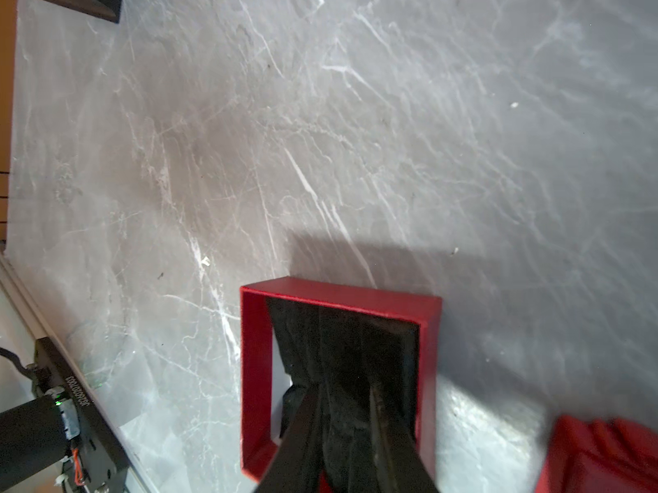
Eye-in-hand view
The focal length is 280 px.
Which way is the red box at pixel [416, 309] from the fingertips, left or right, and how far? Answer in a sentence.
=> Measured sideways from the fingers, the position of the red box at pixel [416, 309] is 2.5 centimetres to the right.
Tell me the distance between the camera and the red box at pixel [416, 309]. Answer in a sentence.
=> Measured from the camera, the red box at pixel [416, 309] is 9.9 centimetres away.
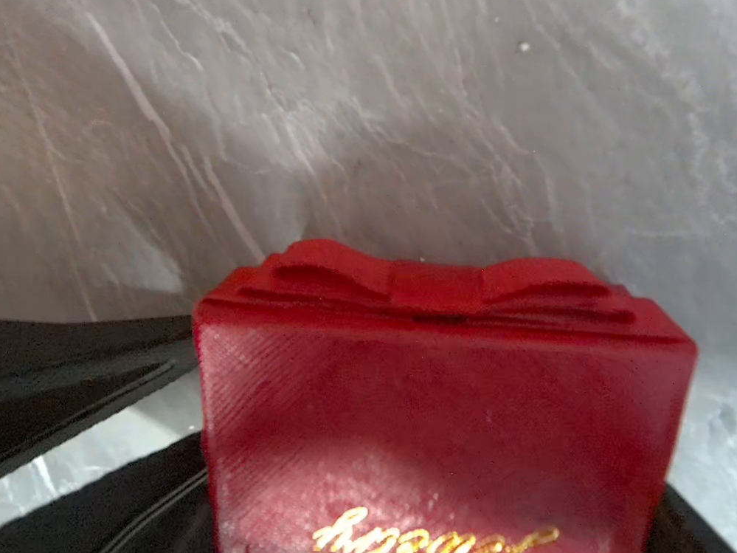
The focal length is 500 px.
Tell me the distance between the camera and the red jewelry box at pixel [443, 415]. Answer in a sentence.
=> Measured from the camera, the red jewelry box at pixel [443, 415] is 8.5 centimetres away.
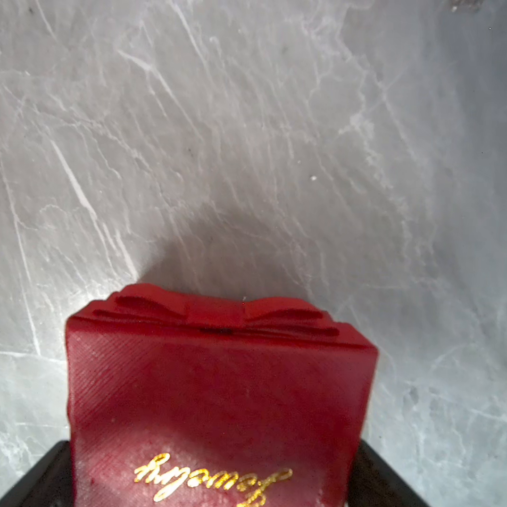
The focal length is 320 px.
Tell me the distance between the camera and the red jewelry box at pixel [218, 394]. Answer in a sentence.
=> Measured from the camera, the red jewelry box at pixel [218, 394] is 8.9 centimetres away.
